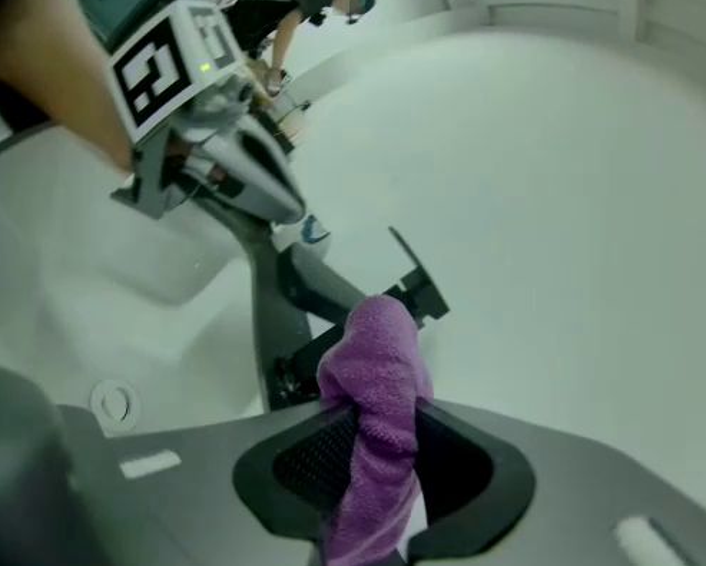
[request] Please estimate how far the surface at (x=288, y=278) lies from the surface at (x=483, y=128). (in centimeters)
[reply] roughly 49.2 cm
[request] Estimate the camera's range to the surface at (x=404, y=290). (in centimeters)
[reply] I'd estimate 19.1 cm.
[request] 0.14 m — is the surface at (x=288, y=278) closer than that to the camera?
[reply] yes
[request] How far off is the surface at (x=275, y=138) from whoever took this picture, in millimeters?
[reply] 696 mm.
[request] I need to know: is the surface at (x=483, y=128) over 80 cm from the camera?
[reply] no
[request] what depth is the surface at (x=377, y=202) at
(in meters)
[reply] It's 0.389 m away.
